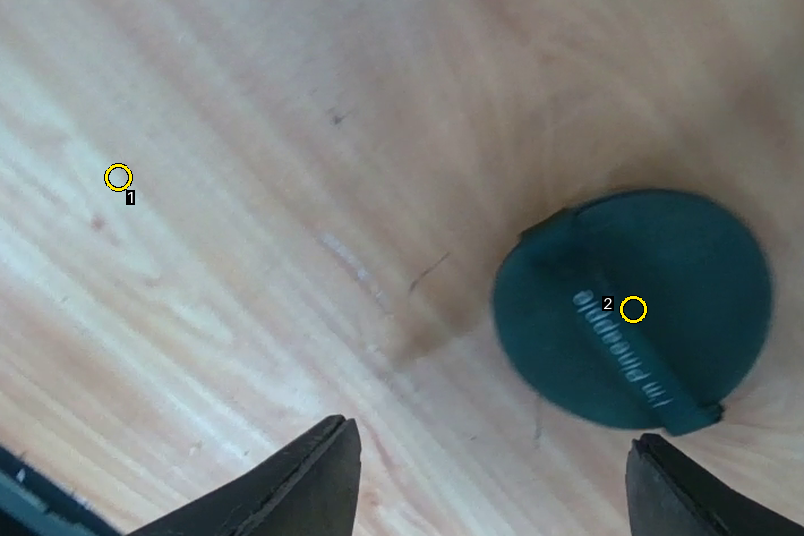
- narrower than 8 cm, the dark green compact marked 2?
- Yep
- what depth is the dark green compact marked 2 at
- Around 13 cm
